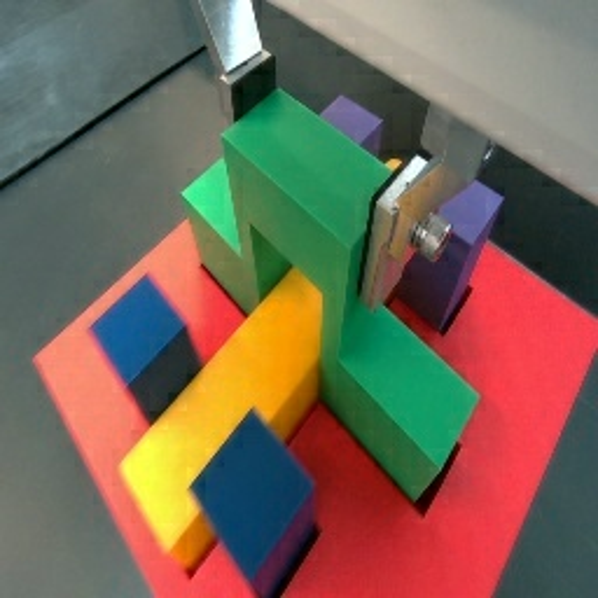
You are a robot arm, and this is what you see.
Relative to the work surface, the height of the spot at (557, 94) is 19.6 cm.
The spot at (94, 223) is 0.0 cm above the work surface.
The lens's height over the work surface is 23.1 cm.
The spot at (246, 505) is 10.9 cm above the work surface.
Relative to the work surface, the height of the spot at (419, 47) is 19.4 cm.
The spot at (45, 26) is 5.9 cm above the work surface.
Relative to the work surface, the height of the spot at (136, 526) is 5.4 cm.
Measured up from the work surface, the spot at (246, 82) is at 15.2 cm.
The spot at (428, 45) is 19.5 cm above the work surface.
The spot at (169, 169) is 0.0 cm above the work surface.
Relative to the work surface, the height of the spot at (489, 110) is 19.1 cm.
